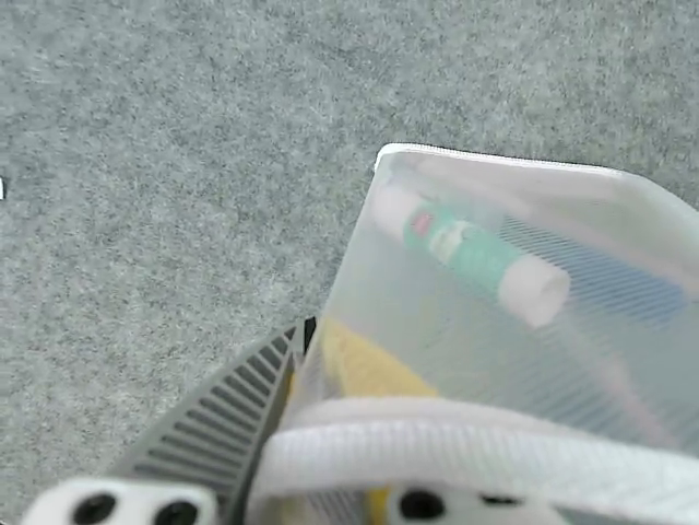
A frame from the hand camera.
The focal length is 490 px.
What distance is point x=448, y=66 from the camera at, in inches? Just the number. 9.1
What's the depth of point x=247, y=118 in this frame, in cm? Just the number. 22.2
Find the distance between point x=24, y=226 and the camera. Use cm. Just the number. 21.8
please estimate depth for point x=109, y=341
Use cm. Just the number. 23.2
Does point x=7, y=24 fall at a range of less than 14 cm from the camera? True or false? false
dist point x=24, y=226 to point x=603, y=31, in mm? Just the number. 282
